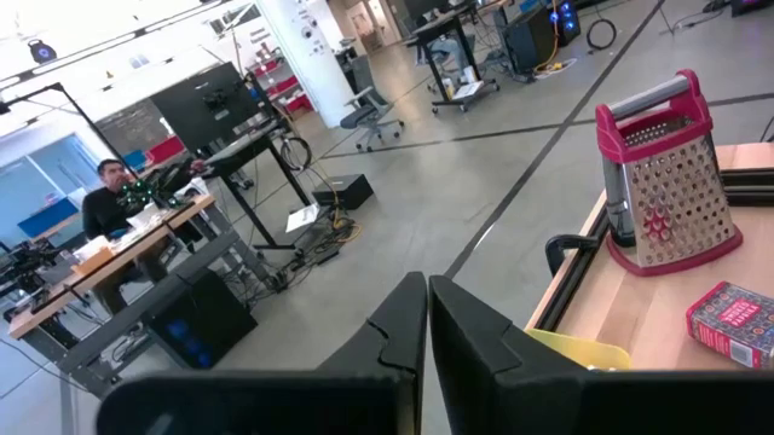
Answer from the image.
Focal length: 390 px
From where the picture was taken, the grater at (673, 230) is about 20.1 in away.
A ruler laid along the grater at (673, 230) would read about 9.6 in.
